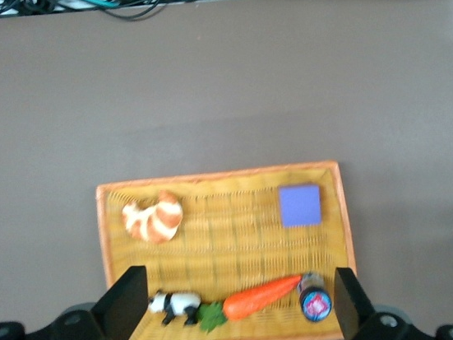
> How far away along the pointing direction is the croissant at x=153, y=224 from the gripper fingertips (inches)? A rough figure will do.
14
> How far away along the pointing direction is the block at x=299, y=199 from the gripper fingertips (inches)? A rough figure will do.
13
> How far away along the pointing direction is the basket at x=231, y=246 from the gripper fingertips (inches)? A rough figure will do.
16
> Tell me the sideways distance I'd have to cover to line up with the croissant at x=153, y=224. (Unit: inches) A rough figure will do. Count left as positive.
+7
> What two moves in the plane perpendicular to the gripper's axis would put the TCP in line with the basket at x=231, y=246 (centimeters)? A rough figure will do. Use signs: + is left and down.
[+4, +12]
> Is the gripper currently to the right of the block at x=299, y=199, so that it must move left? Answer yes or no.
No.
